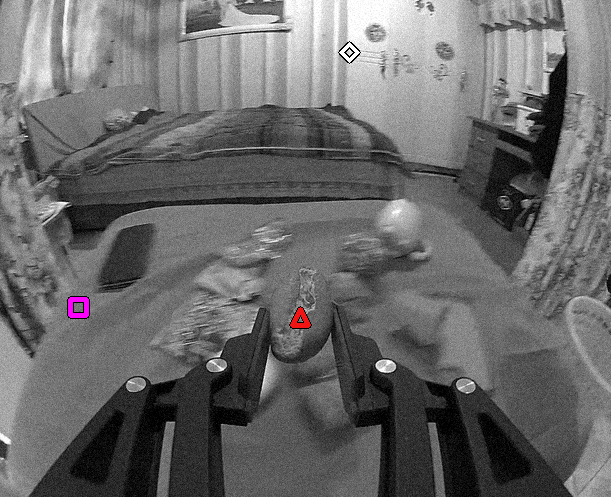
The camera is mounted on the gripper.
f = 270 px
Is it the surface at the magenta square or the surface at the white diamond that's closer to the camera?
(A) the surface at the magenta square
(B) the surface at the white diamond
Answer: A
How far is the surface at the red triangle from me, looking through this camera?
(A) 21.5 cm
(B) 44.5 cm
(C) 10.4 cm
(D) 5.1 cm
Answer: C
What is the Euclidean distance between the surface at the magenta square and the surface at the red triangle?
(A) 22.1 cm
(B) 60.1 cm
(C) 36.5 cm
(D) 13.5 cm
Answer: C
